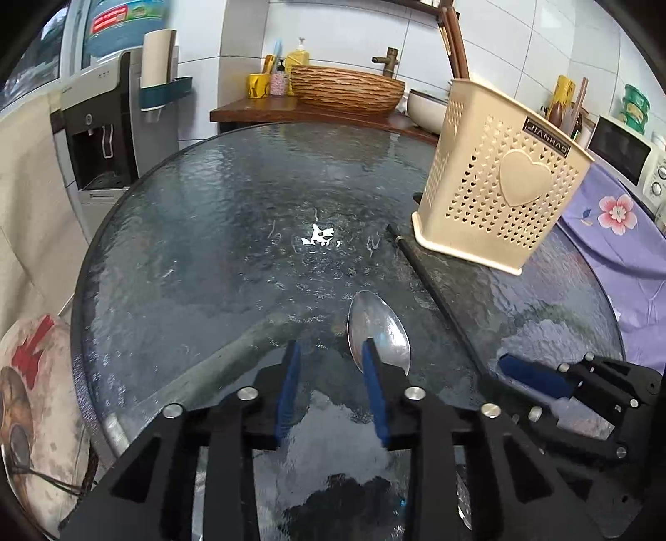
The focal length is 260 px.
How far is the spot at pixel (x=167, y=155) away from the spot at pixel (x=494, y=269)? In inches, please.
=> 36.9 in
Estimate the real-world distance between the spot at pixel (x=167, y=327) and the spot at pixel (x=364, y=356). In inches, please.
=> 4.7 in
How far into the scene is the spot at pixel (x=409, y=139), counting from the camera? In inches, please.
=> 21.4 in
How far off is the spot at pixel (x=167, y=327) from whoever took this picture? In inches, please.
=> 5.3 in
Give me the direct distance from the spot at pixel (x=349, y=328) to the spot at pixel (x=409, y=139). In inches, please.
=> 22.7 in
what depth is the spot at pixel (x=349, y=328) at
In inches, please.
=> 5.9 in
